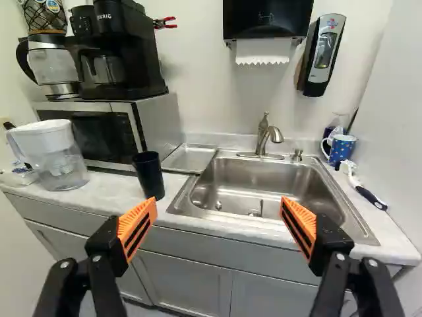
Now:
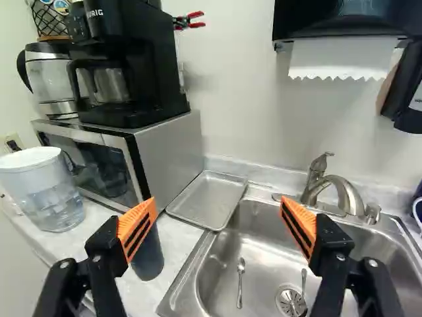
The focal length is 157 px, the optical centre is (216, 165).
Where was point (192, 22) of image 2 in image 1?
[167, 23]
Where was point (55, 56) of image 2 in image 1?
[55, 46]
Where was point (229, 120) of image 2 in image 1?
[199, 100]
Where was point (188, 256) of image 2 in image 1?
[181, 188]
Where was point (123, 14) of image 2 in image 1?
[123, 17]
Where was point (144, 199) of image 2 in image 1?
[143, 153]
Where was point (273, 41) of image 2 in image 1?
[224, 40]
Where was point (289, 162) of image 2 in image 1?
[246, 129]
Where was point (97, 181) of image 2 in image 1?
[100, 147]
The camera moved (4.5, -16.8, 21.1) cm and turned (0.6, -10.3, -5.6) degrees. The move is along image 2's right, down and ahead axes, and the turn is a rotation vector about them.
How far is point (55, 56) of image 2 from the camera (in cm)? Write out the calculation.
Same point in image 1: (55, 46)
Lens distortion: too large to triangulate
Depth ≈ 47.7 cm
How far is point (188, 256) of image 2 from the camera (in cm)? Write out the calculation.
Same point in image 1: (181, 188)
Lens distortion: small
Corrected for the turn = (181, 188) rotated by (-0.6, 10.3, 5.6) degrees = (208, 187)
Shift in y = 187 − 256 = -69 px
Pixels from centre = 187 − 165 = 22 px
Depth = (focal length × move down − pixels from centre × move ahead) ÷ shift = (157 × (-16.8) − 22 × 21.1) ÷ (-69) = (-2637.6 − 464.2) ÷ (-69) = -3101.8 ÷ (-69) = 45.0 cm
